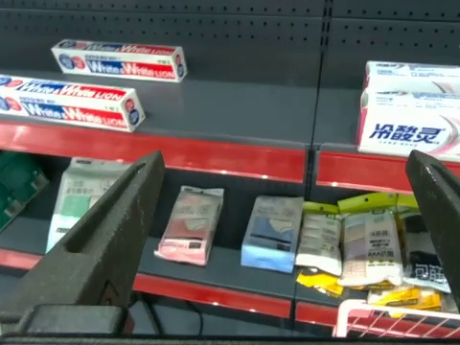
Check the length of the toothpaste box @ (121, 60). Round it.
0.21 meters.
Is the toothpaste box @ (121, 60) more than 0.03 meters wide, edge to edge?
Yes.
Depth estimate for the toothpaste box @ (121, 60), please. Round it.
0.48 meters.
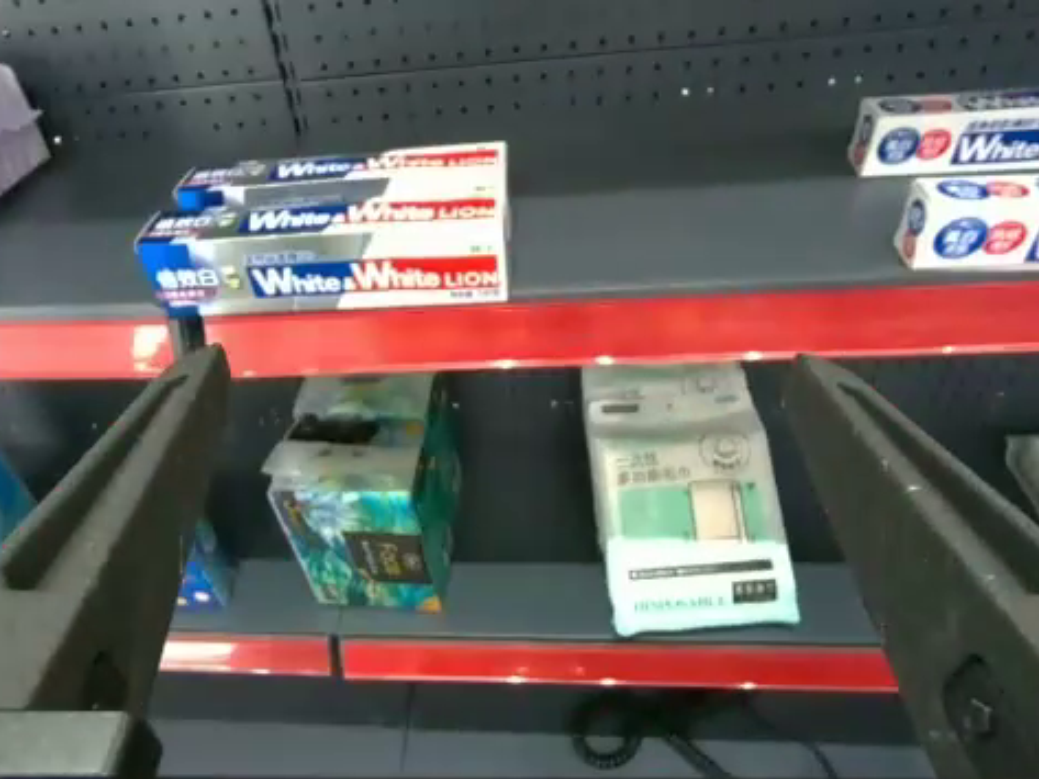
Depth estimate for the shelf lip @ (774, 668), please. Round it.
0.66 meters.
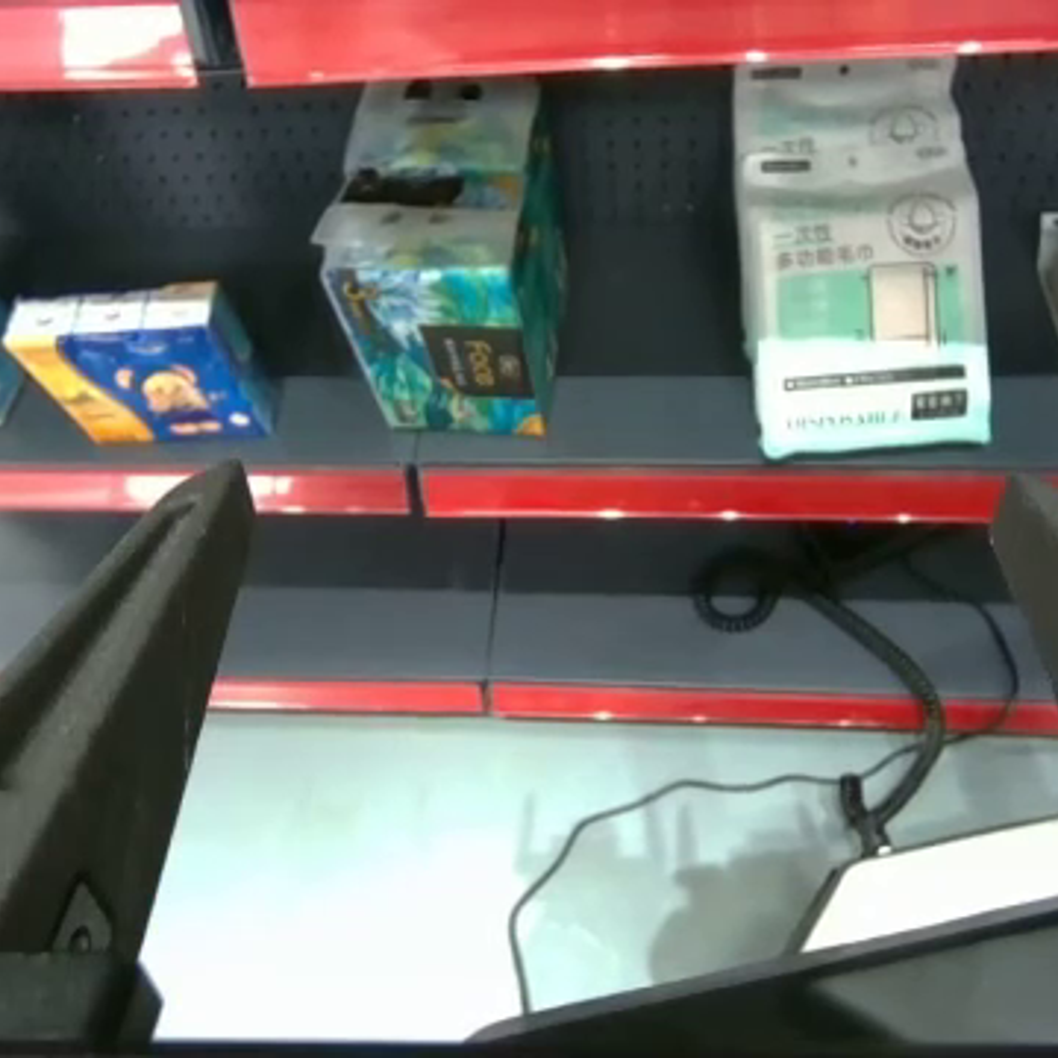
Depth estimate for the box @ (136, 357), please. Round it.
0.70 meters.
